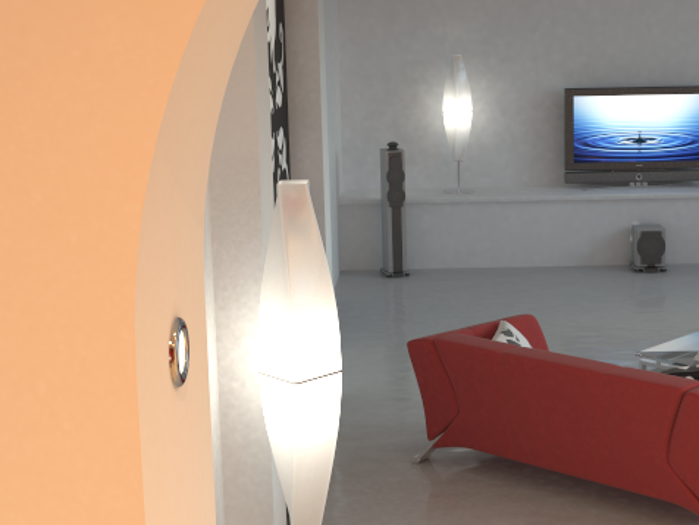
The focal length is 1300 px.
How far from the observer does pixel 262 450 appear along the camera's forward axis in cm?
531

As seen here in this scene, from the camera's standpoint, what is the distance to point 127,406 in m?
1.71

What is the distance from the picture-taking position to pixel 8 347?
66.9 inches

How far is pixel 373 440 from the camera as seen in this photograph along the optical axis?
733 cm

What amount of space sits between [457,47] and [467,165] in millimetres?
1099

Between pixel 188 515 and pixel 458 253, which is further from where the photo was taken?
pixel 458 253

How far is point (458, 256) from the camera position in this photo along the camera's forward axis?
38.4ft

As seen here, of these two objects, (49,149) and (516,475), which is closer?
(49,149)

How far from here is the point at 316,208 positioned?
7940 millimetres

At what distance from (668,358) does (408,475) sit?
6.19 ft

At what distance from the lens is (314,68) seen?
306 inches

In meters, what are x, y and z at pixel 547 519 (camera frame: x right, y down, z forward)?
(0.93, 1.21, 6.16)

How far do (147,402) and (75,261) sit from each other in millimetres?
220

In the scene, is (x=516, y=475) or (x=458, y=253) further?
(x=458, y=253)

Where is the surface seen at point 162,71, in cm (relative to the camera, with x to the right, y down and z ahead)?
(-23, -24, 161)

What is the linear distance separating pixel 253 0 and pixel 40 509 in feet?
2.68

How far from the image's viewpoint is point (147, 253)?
5.66ft

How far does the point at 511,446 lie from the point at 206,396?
4.46 metres

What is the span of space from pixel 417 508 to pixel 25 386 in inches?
190

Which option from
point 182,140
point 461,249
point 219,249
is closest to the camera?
point 182,140

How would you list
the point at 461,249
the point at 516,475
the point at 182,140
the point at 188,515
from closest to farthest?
the point at 182,140, the point at 188,515, the point at 516,475, the point at 461,249

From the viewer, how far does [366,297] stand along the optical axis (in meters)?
10.7

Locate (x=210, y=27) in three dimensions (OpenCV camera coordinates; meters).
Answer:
(-0.18, -0.31, 1.73)
